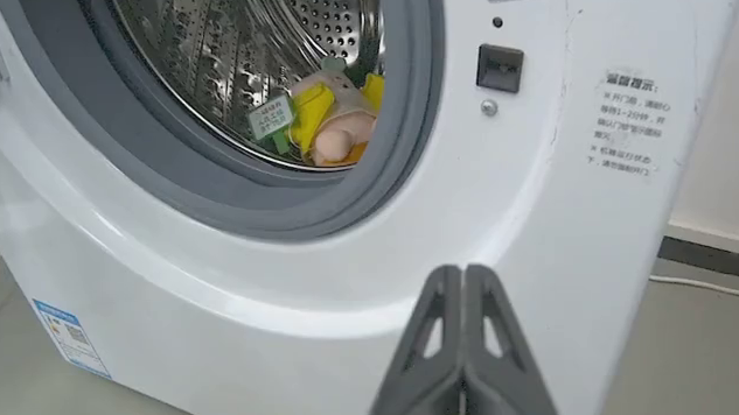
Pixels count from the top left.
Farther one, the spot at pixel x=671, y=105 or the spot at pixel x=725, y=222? The spot at pixel x=725, y=222
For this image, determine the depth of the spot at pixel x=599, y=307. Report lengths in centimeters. Around 30.6 centimetres
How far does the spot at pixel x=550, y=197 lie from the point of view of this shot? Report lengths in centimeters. Around 28.5 centimetres
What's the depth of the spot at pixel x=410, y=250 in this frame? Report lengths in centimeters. Around 38.2 centimetres
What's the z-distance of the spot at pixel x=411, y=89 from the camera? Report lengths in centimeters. Around 31.5 centimetres
